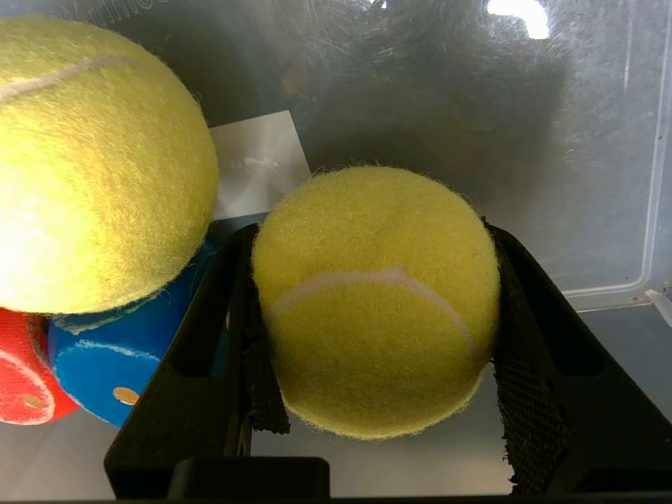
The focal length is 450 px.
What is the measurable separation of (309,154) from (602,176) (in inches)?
3.49

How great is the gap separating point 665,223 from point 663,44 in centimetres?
5.6

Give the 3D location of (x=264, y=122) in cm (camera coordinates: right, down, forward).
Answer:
(-2.2, -3.9, 13.8)

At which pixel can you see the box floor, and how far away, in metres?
(576, 175), 0.140 metres

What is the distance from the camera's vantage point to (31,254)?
0.092m

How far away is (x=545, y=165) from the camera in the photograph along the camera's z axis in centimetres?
13.9

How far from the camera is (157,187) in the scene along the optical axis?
101mm

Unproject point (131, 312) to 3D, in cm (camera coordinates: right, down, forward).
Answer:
(-5.6, 1.6, 12.4)

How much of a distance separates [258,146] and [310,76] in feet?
0.088

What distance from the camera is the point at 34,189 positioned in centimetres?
8.8

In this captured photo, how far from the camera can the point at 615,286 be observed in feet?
0.532

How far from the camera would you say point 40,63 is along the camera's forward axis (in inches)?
3.47

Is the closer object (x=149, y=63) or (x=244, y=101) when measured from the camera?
(x=149, y=63)

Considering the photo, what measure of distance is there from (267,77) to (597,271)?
0.414 feet

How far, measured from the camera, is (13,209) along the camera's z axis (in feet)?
0.290

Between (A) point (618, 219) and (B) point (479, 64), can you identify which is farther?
(A) point (618, 219)

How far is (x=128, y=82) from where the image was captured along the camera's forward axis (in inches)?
3.80

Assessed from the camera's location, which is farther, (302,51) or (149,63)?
(302,51)
